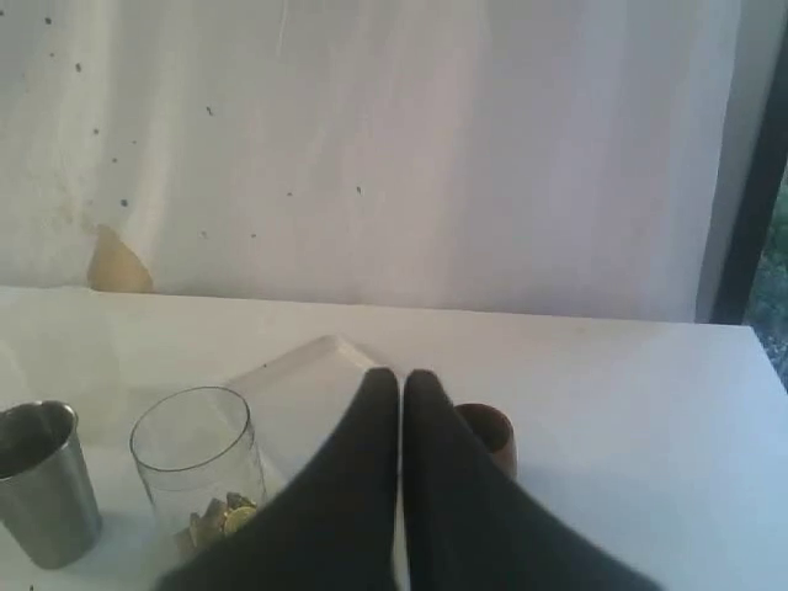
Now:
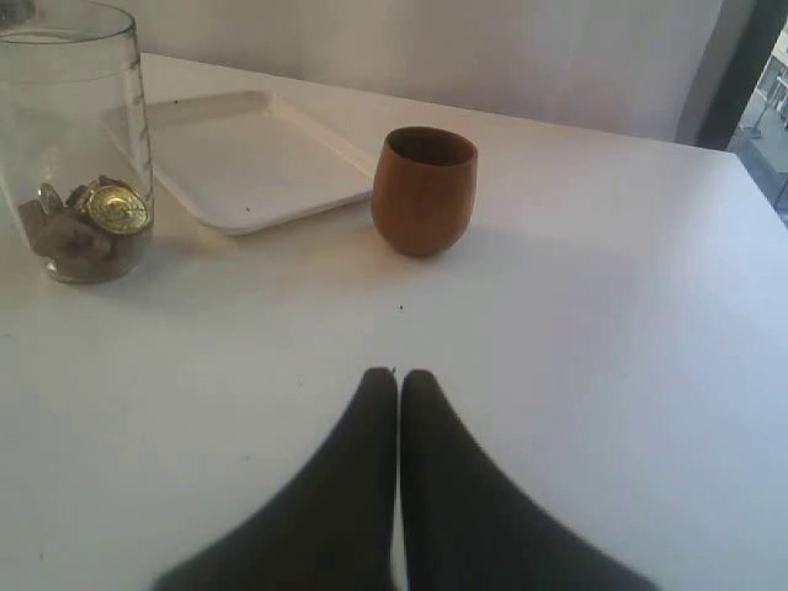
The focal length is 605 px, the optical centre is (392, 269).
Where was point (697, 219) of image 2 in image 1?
[717, 423]
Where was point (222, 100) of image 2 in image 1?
[299, 352]
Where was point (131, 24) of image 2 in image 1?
[246, 416]
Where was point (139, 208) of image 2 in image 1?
hidden
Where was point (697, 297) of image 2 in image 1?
[719, 525]
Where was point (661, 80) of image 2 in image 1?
[669, 272]
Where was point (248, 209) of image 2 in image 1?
hidden
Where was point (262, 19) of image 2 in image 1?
[322, 262]
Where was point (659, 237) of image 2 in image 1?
[683, 452]
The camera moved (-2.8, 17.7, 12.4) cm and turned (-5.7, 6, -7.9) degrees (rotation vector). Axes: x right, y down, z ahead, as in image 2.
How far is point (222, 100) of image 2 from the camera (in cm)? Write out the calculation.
Same point in image 1: (299, 352)
Lens distortion: small
Without the rotation = (299, 352) rotated by (5.7, -6, 7.9) degrees = (227, 274)
Parallax in y = 274 − 100 = 174 px
Pixels from centre = 274 − 269 = 5 px
Depth = (focal length × move down − pixels from centre × move ahead) / parallax = (605 × 17.7 − 5 × 12.4) / 174 = (10708.5 − 62) / 174 = 10646.5 / 174 = 61.2 cm
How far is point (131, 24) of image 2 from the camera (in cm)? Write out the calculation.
Same point in image 1: (246, 416)
Lens distortion: small
Without the rotation = (246, 416) rotated by (5.7, -6, 7.9) degrees = (165, 331)
Parallax in y = 331 − 24 = 307 px
Pixels from centre = 331 − 269 = 62 px
Depth = (focal length × move down − pixels from centre × move ahead) / parallax = (605 × 17.7 − 62 × 12.4) / 307 = (10708.5 − 768.8) / 307 = 9939.7 / 307 = 32.4 cm
